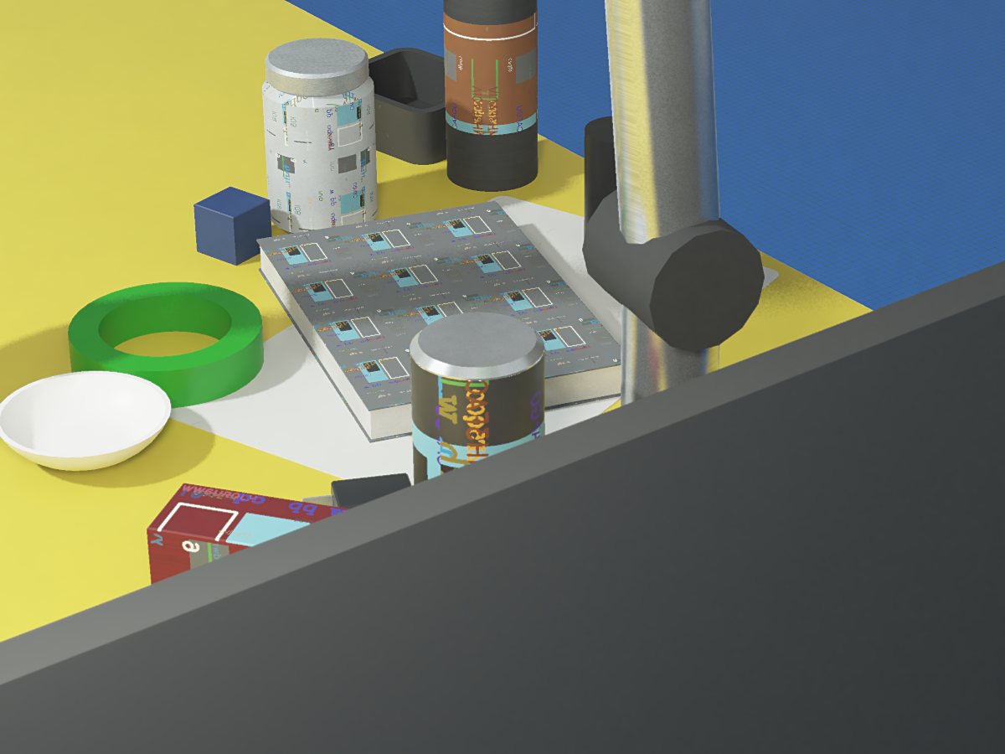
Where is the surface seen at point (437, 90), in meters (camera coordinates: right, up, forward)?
(-0.045, 0.198, 1.901)

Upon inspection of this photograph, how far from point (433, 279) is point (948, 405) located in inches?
25.62

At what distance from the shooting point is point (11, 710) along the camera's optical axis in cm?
80.7

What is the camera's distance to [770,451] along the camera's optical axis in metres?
0.97

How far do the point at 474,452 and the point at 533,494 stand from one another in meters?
0.44

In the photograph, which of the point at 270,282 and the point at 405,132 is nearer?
the point at 270,282

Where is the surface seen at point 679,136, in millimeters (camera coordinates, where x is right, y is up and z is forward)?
(84, 114, 1309)

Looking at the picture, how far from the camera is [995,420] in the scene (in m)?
1.04

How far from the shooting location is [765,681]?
1016 millimetres

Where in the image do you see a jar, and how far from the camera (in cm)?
(319, 135), 168.8 cm

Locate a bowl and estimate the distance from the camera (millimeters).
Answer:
[83, 419], 1523 millimeters

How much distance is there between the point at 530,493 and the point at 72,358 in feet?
2.33

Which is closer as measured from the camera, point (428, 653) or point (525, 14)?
point (428, 653)

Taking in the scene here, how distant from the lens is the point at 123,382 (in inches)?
60.14

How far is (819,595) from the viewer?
1.01 m

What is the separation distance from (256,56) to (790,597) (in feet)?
3.54

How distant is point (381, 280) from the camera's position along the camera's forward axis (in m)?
1.63

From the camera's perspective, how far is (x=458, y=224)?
5.567ft

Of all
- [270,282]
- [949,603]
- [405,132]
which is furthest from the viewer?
[405,132]
